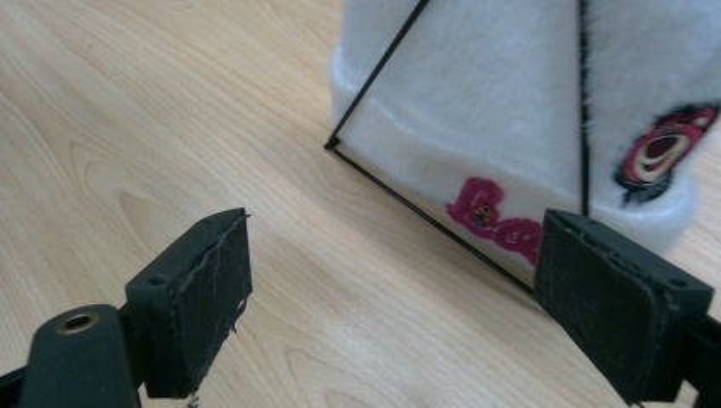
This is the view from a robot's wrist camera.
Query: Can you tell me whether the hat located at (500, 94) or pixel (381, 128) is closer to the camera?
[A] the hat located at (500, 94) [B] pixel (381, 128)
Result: A
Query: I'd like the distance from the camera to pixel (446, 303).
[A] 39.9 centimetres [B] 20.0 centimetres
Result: B
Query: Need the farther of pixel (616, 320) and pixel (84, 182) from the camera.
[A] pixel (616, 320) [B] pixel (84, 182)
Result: B
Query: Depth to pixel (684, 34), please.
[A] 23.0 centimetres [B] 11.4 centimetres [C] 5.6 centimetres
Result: B
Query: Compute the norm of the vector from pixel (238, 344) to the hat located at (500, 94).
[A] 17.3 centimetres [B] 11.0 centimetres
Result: A
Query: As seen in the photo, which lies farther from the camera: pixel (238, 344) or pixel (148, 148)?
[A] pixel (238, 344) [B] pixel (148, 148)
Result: B
